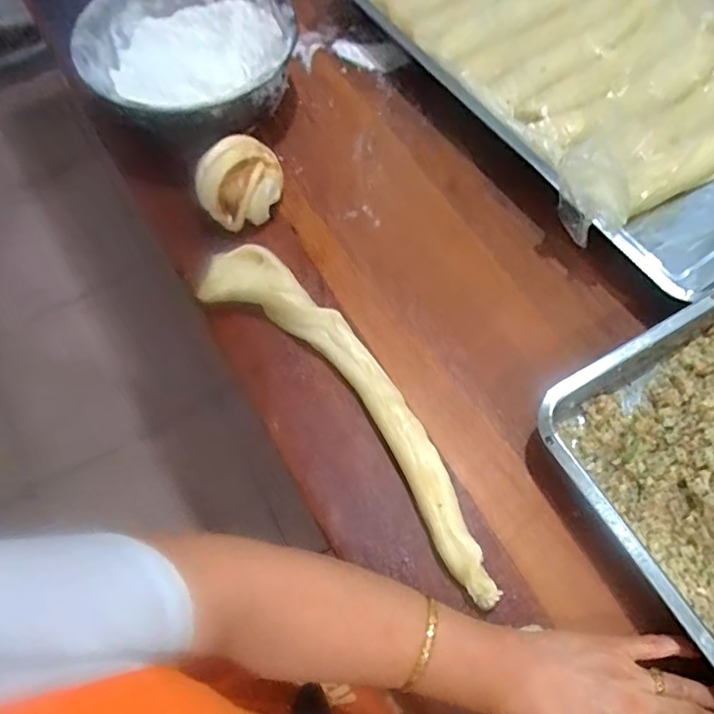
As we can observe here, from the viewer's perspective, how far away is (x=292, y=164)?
0.689m

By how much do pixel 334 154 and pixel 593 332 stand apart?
1.182 ft

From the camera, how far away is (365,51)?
2.522ft

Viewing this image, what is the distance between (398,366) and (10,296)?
49.37 inches

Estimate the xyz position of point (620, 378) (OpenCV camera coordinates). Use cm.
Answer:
(23.4, 2.0, 48.5)

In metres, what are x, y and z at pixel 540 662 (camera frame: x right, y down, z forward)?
(0.126, 0.211, 0.360)

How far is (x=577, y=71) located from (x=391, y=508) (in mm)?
531

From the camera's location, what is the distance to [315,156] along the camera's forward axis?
70.0cm

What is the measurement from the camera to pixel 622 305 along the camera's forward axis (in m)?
0.556

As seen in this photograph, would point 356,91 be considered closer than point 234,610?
No

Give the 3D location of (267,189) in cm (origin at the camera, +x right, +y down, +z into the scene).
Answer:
(-8.9, -16.9, 63.2)

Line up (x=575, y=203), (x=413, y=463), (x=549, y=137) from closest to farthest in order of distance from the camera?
1. (x=413, y=463)
2. (x=575, y=203)
3. (x=549, y=137)

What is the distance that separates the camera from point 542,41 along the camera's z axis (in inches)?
27.13

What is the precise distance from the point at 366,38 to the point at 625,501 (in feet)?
2.149

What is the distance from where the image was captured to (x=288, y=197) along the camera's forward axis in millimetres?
656

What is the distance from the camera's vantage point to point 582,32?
68.2 cm

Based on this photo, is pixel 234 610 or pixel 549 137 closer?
pixel 234 610

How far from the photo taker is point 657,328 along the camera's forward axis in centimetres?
47.5

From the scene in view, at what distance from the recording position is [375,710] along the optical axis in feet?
1.444

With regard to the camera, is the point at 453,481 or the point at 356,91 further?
the point at 356,91

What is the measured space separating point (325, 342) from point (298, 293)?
5.7cm

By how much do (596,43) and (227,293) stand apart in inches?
19.92

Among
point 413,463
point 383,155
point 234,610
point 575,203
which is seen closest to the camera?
point 234,610
